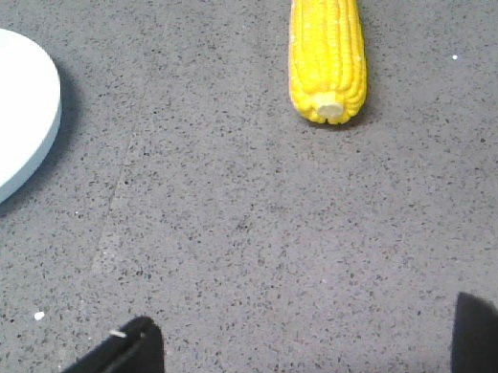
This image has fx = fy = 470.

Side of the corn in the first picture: right.
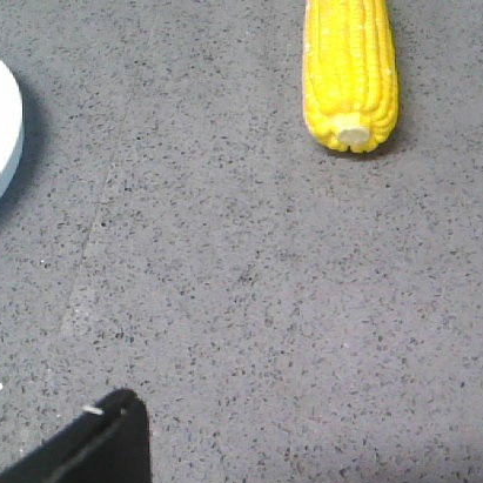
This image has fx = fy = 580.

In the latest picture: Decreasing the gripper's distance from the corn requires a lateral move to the right.
